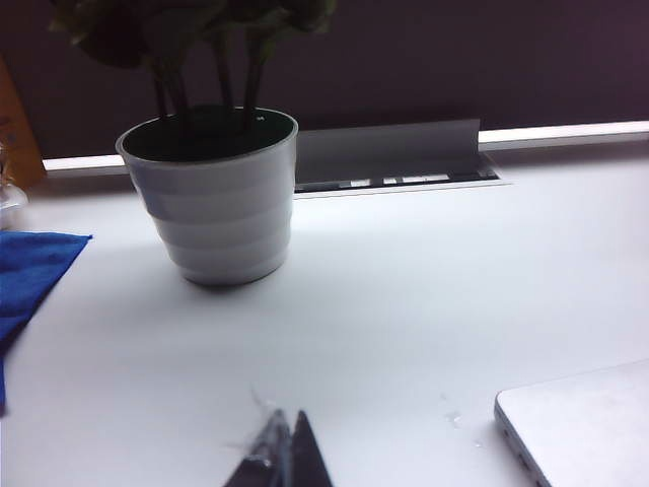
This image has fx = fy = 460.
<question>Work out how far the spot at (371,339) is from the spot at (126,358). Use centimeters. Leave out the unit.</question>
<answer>20</answer>
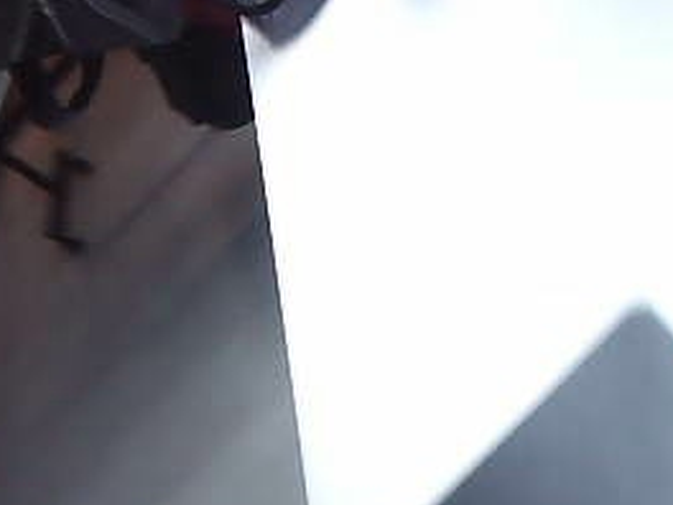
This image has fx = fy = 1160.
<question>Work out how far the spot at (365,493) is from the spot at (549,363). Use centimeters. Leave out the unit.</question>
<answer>11</answer>
